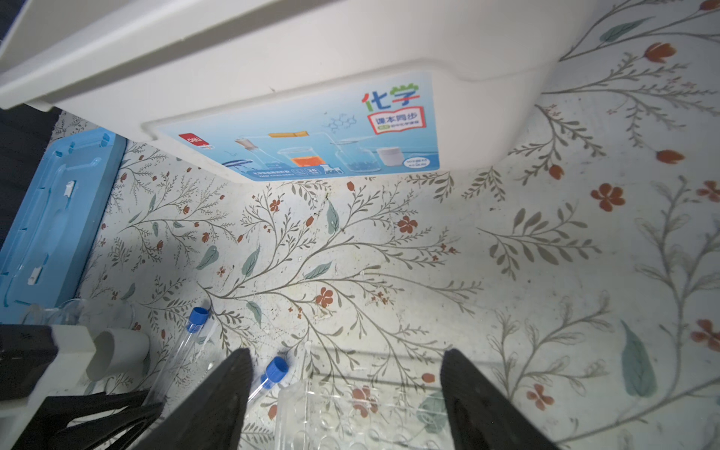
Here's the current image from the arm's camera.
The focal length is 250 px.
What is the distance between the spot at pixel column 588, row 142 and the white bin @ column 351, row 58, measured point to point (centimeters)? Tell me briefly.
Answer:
Close to 18.2 cm.
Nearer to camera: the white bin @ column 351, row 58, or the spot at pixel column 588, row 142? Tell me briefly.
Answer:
the white bin @ column 351, row 58
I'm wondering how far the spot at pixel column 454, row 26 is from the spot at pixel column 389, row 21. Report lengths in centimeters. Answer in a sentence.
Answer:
My estimate is 2.2 cm.
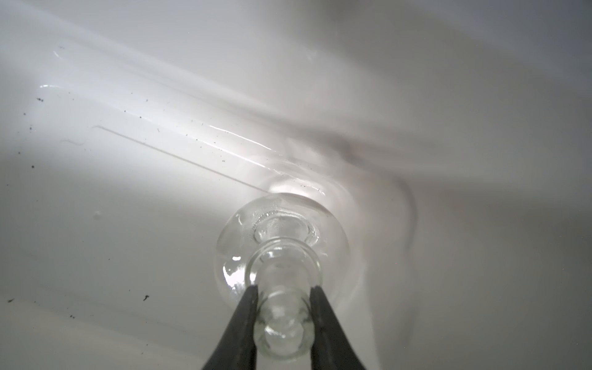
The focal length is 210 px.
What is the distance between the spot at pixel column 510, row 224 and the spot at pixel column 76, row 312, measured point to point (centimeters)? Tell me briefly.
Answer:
Close to 42.5 cm.
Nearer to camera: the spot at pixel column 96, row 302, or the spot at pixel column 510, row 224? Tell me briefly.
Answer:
the spot at pixel column 96, row 302
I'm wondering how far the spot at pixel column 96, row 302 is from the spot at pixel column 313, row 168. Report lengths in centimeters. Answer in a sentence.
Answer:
My estimate is 22.6 cm.
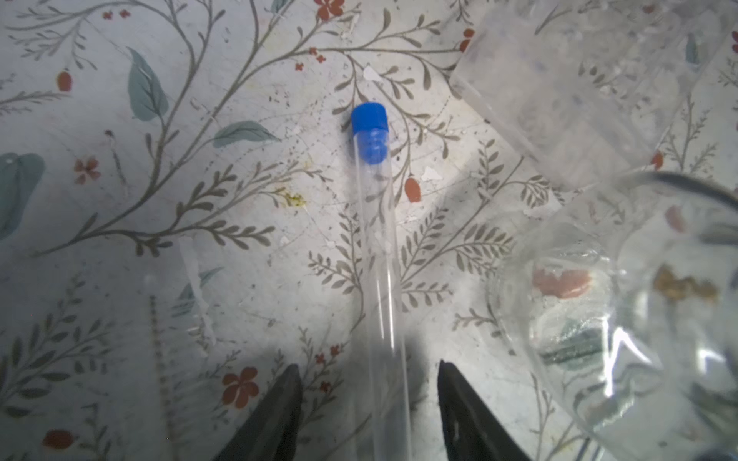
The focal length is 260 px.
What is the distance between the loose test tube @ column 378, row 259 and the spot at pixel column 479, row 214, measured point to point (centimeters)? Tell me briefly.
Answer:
Close to 5.1 cm.
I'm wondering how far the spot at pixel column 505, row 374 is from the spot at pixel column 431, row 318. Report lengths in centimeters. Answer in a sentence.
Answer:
My estimate is 3.9 cm.
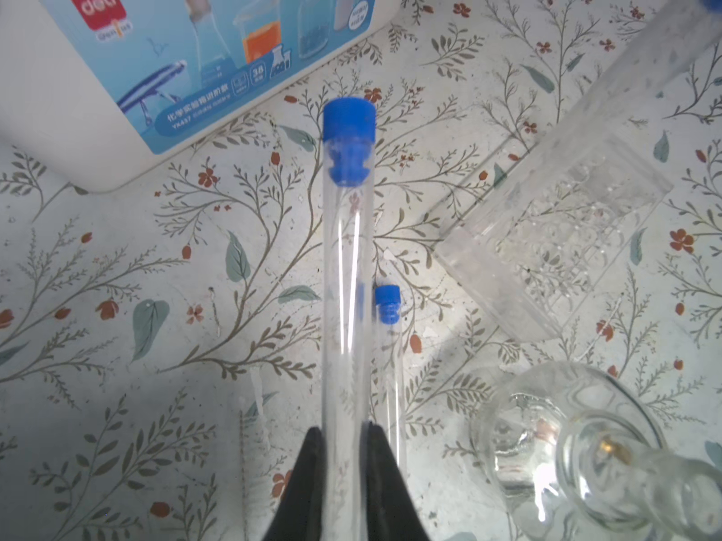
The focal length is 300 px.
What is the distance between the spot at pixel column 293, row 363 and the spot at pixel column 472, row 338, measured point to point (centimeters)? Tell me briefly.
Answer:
Close to 11.2 cm.
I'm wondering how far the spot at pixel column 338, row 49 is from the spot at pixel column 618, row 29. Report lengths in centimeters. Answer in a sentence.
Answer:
My estimate is 26.9 cm.
